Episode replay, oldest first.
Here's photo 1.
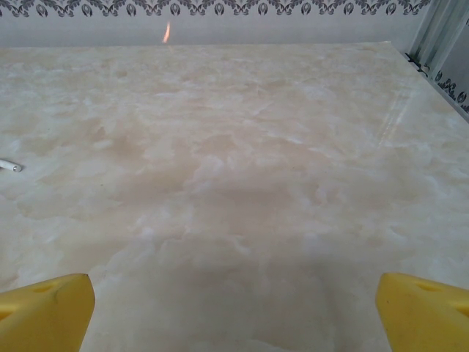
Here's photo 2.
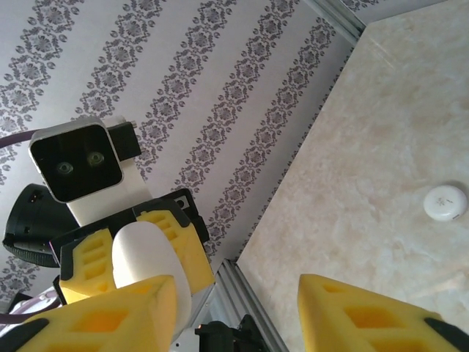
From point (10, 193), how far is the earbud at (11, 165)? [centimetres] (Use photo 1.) 2.8
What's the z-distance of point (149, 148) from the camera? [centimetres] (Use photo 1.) 25.9
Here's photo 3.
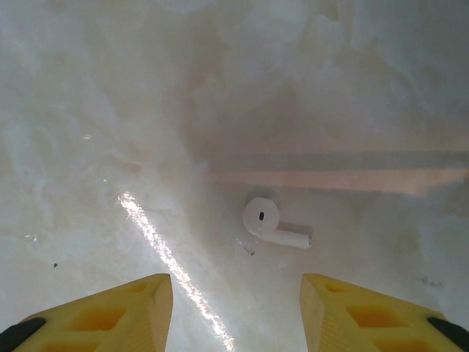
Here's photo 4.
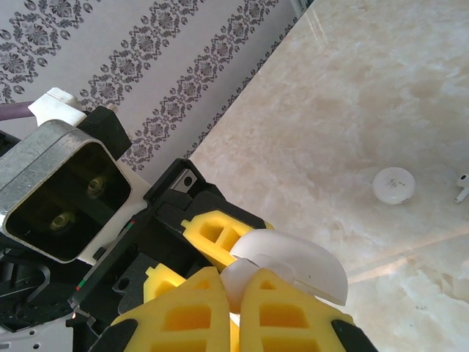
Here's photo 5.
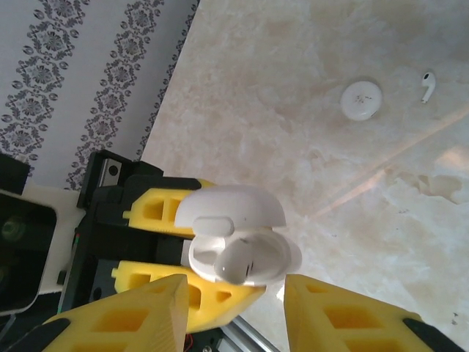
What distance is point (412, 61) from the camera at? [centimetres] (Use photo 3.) 11.8
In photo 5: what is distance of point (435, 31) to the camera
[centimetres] 33.3
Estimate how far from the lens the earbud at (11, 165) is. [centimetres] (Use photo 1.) 23.7
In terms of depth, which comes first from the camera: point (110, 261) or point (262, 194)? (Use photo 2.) point (110, 261)
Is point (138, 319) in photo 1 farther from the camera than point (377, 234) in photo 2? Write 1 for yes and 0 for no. 0
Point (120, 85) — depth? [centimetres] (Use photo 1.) 33.2
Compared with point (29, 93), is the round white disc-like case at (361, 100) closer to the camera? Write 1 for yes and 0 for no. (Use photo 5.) 1
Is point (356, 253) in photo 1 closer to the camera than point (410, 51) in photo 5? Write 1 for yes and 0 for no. 1
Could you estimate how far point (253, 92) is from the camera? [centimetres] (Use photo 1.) 32.4
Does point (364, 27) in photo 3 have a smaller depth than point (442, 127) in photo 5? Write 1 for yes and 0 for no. 1
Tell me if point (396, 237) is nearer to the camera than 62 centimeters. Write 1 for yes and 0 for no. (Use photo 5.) 1
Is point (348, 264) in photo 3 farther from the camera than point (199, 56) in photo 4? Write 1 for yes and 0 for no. 0
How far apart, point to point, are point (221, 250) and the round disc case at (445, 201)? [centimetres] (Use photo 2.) 59.2
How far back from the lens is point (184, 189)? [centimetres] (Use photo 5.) 13.1
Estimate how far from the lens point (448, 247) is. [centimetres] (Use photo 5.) 29.9
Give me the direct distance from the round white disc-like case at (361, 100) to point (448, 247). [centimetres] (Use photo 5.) 18.9
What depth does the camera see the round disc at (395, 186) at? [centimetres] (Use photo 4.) 35.6
